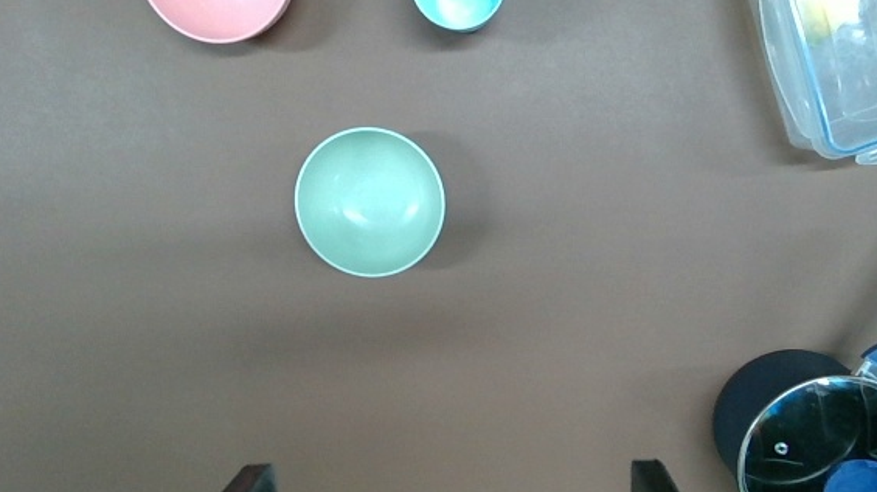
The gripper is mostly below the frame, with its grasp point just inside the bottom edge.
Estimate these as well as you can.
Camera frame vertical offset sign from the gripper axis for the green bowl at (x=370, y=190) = Up
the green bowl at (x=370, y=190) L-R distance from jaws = Left 10.4cm
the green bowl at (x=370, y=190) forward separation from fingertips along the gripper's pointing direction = 41.8cm
